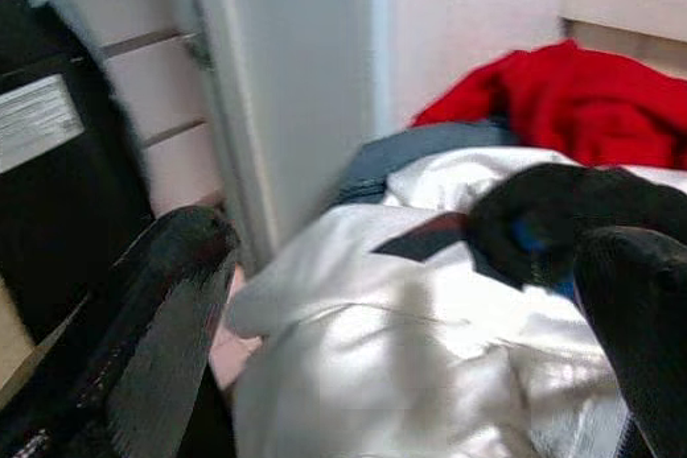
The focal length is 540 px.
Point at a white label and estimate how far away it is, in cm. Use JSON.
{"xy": [16, 126], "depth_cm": 36.6}
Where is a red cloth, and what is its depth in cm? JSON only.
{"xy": [601, 108], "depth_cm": 26.8}
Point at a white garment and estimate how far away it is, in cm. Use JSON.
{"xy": [465, 388], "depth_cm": 18.5}
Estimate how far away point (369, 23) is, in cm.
28.4
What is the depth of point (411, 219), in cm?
24.2
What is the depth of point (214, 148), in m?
0.452
